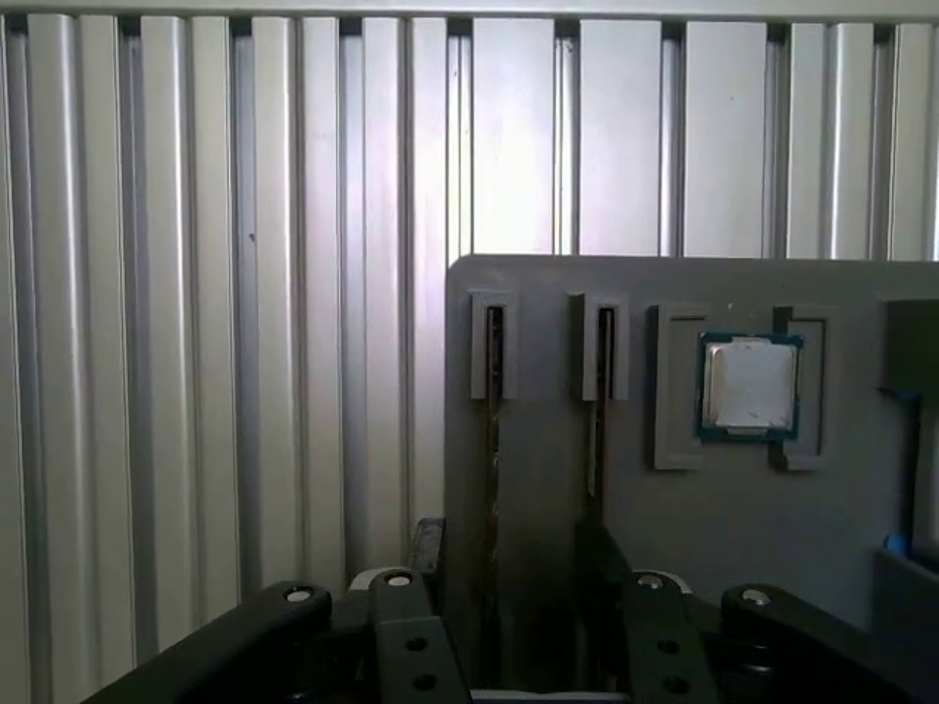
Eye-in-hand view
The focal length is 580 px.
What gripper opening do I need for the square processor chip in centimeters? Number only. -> 3.4
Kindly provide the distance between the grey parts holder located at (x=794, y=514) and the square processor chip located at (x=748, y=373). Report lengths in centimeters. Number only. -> 6.0
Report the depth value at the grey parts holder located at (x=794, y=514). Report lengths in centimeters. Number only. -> 21.3
